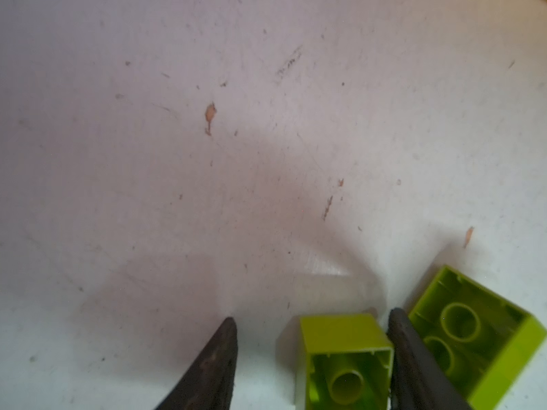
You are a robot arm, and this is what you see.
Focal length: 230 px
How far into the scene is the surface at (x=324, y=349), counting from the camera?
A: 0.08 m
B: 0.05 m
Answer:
A
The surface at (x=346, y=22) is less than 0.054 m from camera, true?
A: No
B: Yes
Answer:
A
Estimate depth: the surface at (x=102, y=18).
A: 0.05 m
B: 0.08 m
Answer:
B
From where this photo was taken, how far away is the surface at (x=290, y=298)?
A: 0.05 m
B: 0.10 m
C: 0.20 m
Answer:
B
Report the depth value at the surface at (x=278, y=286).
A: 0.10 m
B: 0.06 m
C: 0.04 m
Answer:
A
